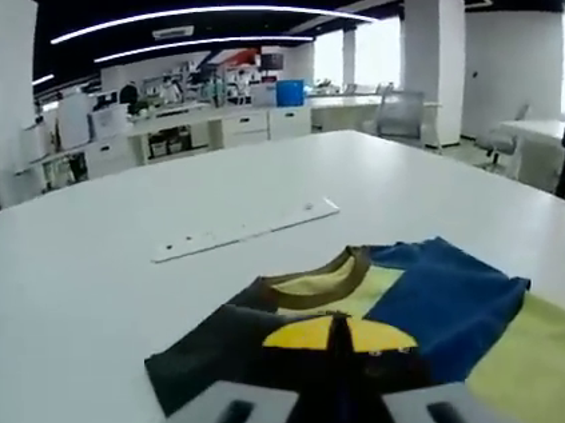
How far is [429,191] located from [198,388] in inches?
19.27

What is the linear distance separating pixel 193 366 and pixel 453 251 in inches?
12.09

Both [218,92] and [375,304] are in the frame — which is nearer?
[375,304]

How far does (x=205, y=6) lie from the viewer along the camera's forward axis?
141.83 inches

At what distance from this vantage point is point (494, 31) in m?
2.824

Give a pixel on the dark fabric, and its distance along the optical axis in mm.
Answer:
(219,348), 218 mm

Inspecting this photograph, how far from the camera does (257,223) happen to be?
1.419ft

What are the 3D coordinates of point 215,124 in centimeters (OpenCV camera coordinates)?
(-61.8, -76.0, 239.0)

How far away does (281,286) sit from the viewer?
28.6cm

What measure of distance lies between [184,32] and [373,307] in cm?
628.5

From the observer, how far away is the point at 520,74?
2.719m

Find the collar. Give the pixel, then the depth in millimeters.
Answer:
[319,278], 292 millimeters

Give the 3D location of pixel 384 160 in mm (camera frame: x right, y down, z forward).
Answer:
(255, -129, 671)

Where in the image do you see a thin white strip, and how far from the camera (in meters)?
(247, 231), 0.413 meters

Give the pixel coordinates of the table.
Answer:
(72, 275)

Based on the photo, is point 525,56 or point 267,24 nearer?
point 525,56

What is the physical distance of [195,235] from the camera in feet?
1.357

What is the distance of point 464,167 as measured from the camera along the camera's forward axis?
0.590 meters

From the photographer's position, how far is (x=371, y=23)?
4.567 metres

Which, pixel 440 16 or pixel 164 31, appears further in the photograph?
pixel 164 31

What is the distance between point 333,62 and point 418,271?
646.8cm
